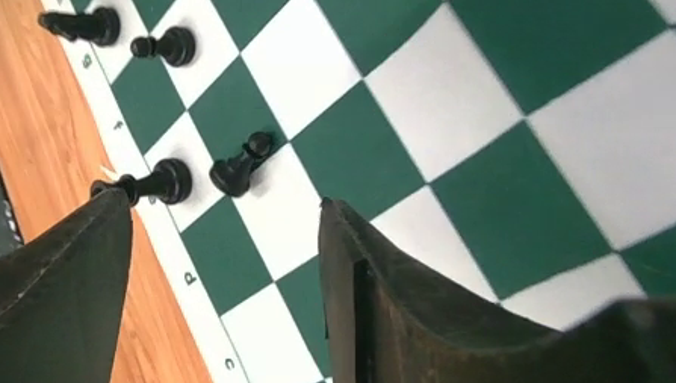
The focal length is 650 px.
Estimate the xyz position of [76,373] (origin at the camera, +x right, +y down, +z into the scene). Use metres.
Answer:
(-0.042, 0.029, 0.101)

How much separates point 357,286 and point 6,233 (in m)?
0.336

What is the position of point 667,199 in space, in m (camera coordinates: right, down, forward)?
(0.073, 0.001, 0.158)

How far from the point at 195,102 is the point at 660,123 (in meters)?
0.156

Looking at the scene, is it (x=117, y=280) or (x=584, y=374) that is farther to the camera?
(x=117, y=280)

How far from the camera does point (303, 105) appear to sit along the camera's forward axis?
21.4cm

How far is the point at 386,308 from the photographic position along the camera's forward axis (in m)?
0.084

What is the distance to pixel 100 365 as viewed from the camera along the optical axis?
116 mm

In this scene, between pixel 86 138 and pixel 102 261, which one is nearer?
pixel 102 261

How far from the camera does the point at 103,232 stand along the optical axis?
0.117 metres

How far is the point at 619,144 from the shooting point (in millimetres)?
161

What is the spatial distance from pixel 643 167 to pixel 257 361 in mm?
152

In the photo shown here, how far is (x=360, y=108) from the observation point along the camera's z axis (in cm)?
20.1

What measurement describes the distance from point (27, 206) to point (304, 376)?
201mm

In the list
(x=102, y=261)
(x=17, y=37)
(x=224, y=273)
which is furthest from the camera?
(x=17, y=37)

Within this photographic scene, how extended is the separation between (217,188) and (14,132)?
6.56 inches

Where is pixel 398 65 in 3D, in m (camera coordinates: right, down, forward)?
(0.017, -0.037, 0.191)

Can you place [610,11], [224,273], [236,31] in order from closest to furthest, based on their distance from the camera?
[610,11]
[236,31]
[224,273]

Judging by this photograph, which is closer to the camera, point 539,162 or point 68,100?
point 539,162

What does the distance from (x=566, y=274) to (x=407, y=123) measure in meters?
0.058

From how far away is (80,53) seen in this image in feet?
0.938

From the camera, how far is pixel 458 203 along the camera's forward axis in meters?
0.188

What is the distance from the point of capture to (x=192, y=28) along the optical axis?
0.239m
